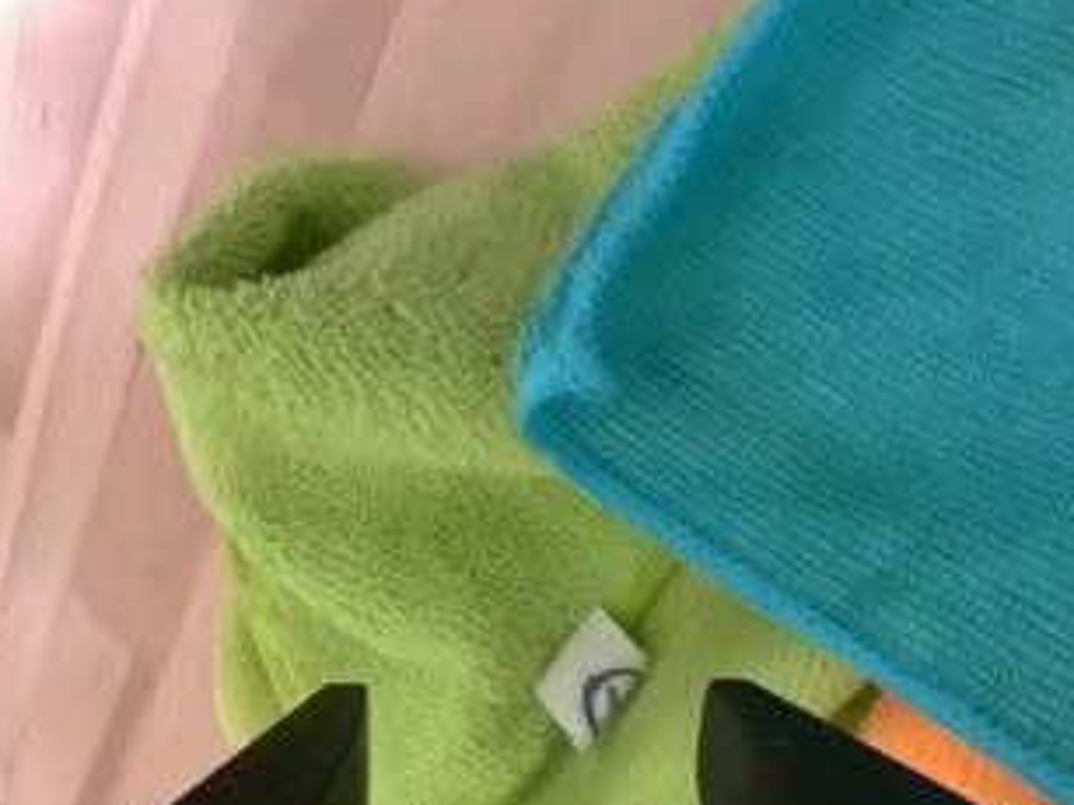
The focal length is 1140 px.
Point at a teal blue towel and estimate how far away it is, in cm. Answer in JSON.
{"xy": [1023, 344], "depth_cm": 15.3}
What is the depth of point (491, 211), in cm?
18.9
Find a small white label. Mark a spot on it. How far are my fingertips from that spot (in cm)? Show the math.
Where the fingertips would meet: at (520, 744), depth ≈ 11.0 cm
Small white label: at (596, 673), depth ≈ 19.5 cm
Forward = object depth - fingertip depth = 19.5 - 11.0 = 8.5 cm
Right of the fingertips ≈ 2.1 cm
Down from the fingertips ≈ 0.3 cm
Distance = √(forward² + right² + down²) = √(8.5² + 2.1² + 0.3²) = 8.8 cm
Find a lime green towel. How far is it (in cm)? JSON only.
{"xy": [425, 558], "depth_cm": 19.8}
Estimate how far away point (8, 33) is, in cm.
33.8
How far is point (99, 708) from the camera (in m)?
0.328
